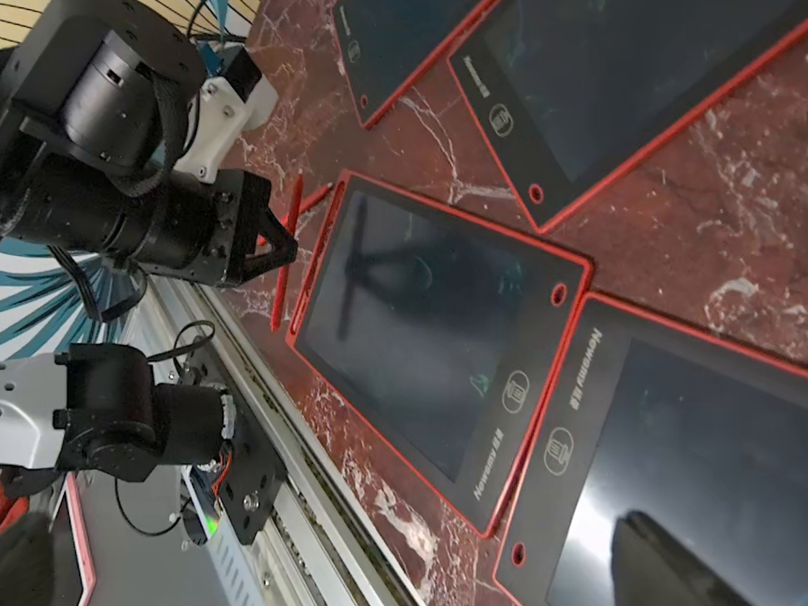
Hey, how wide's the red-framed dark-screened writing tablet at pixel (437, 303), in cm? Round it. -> That'd be about 14 cm.
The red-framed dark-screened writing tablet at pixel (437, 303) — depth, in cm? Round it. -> Close to 35 cm.
